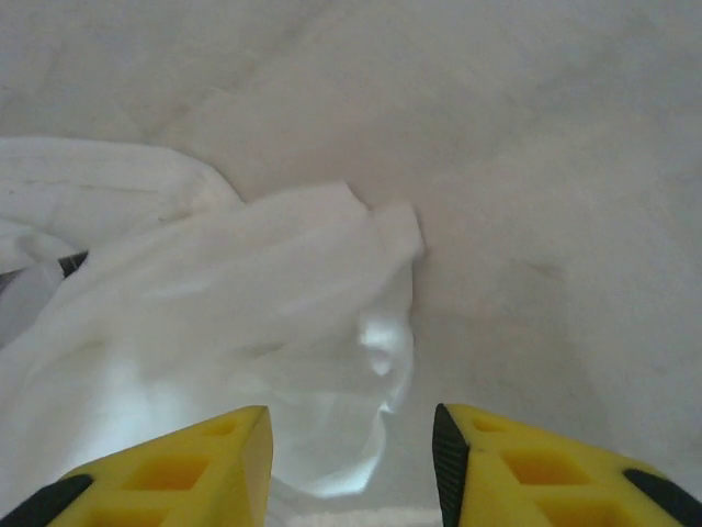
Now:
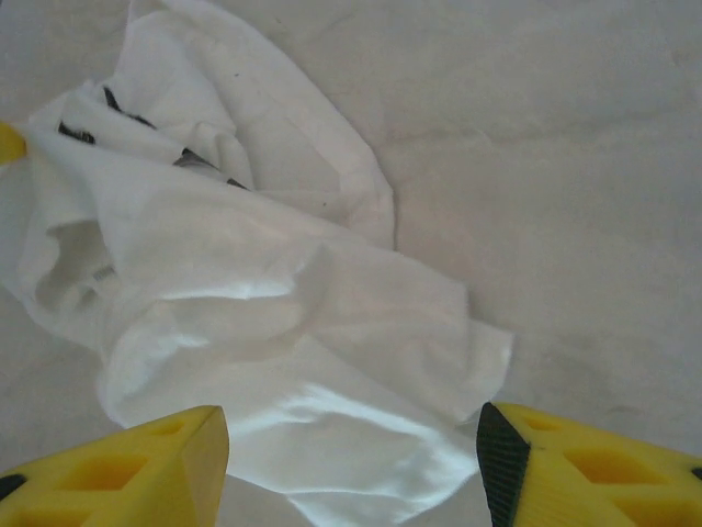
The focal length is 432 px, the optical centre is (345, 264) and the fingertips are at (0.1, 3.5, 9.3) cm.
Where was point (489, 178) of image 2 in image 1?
[239, 122]
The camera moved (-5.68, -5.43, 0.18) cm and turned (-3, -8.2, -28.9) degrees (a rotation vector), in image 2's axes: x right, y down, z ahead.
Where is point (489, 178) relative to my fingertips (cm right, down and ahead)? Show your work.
Match in image 1: (239, 122)
Lens distortion: small
With the camera's turn undone = (239, 122) rotated by (3, 8.2, 28.9) degrees = (386, 80)
Shift in x = 386 - 489 = -103 px
Pixels from centre = 386 - 345 = 41 px
Depth = (focal length · move right - pixels from centre · move ahead) / shift = (432 · (-5.68) - 41 · 0.18) / (-103) = (-2453.76 - 7.38) / (-103) = -2461.14 / (-103) = 23.9 cm
Right of the camera = (x - centre x) · depth / focal length = (489 - 345) · 23.9 / 432 = 8.0 cm
Down from the camera = (y - centre y) · depth / focal length = (178 - 264) · 23.9 / 432 = -4.8 cm
From the fingertips = (right, down, depth) - fingertips = (8.0, -4.8, 23.9) - (0.1, 3.5, 9.3) = (7.9, -8.3, 14.6) cm
Between the fingers? no
